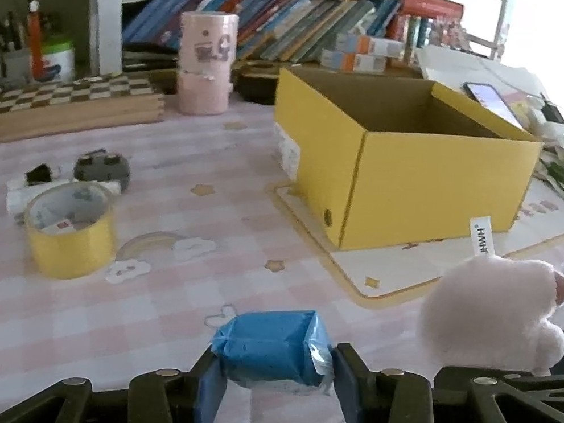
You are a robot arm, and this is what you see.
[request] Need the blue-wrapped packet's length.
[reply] Approximately 3.7 centimetres
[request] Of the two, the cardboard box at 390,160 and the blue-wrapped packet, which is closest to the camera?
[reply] The blue-wrapped packet
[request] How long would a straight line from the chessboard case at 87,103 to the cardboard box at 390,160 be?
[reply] Approximately 43.6 centimetres
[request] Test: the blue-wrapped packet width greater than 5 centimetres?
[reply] No
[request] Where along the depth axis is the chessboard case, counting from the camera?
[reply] Approximately 53.2 centimetres
